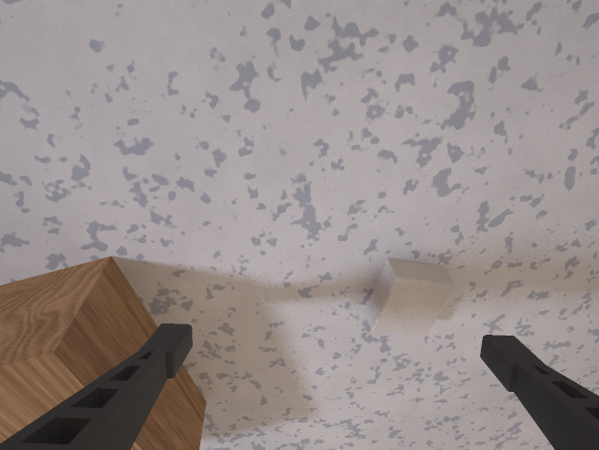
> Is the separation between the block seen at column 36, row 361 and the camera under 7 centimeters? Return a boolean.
False
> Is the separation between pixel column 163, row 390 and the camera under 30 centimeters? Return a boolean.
True
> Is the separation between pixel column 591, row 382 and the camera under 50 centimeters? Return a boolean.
True
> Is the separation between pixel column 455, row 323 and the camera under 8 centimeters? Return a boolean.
False
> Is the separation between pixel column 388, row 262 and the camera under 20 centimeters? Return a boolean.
True
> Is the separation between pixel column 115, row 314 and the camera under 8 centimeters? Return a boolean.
False
